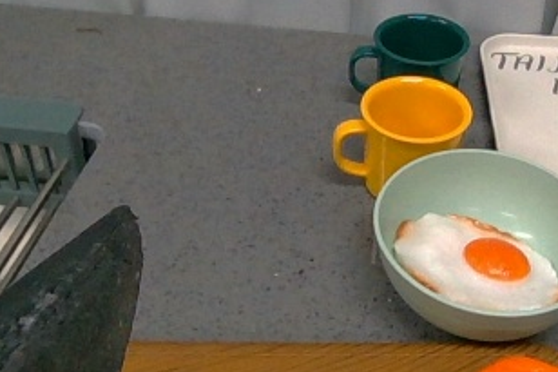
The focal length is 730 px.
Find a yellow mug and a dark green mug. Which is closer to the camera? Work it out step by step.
Yellow mug: at (417, 117), depth ≈ 52.2 cm
Dark green mug: at (417, 44), depth ≈ 60.2 cm
Comparison: 52.2 < 60.2
Closer to the camera: yellow mug
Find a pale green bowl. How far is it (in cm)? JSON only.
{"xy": [499, 189], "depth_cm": 47.1}
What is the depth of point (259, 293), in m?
0.439
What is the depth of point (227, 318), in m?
0.423
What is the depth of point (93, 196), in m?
0.508
